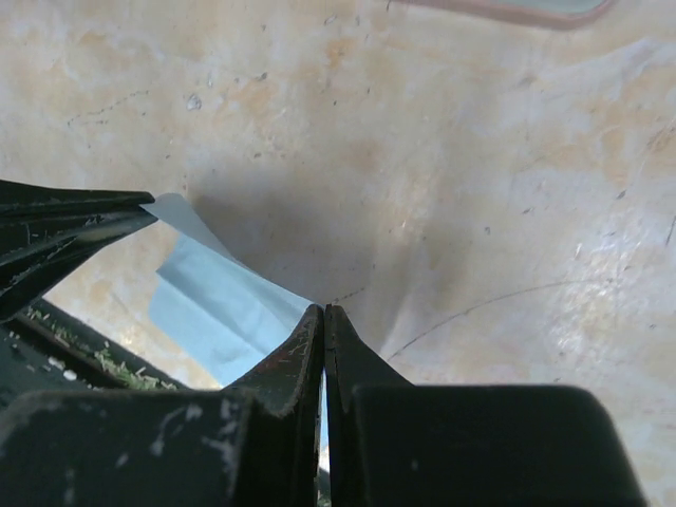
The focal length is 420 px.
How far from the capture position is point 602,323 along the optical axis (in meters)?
0.17

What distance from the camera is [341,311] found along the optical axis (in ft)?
0.45

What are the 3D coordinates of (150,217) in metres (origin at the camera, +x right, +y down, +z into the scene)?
(-0.083, -0.018, 0.182)

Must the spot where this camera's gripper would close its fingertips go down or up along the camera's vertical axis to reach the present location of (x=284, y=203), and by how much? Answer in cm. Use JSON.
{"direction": "up", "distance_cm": 4.7}

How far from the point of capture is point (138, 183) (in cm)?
24.4

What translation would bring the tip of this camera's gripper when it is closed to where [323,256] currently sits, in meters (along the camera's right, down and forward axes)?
(-0.003, -0.021, 0.059)

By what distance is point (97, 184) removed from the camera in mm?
255

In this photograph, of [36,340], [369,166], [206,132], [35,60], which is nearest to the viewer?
[369,166]

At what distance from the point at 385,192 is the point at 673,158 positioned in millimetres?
110

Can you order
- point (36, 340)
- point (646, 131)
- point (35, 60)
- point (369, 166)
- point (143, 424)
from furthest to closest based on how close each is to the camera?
1. point (36, 340)
2. point (35, 60)
3. point (369, 166)
4. point (646, 131)
5. point (143, 424)

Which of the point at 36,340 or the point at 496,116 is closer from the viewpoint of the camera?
the point at 496,116

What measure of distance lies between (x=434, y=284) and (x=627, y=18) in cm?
12.4

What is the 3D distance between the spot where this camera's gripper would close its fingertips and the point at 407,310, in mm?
61

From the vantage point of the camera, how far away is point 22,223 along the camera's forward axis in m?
0.14

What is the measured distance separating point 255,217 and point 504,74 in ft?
0.44

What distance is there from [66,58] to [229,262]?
0.17m

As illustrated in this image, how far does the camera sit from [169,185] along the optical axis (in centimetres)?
23.6

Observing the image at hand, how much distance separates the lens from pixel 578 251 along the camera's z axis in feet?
0.55

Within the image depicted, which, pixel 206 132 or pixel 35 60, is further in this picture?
pixel 35 60

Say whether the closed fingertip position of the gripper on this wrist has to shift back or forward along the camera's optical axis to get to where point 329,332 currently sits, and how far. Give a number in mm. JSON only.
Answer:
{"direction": "back", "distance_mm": 33}

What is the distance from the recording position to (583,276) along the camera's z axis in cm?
16.8

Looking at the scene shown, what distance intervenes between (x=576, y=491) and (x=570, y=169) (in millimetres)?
162

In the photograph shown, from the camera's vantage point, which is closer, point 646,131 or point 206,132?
point 646,131

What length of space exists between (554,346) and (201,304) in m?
0.18

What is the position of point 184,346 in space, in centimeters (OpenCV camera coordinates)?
(-9.3, 5.5, 25.1)

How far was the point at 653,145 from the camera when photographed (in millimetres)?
152

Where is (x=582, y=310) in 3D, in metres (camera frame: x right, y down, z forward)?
(0.101, 0.022, 0.170)
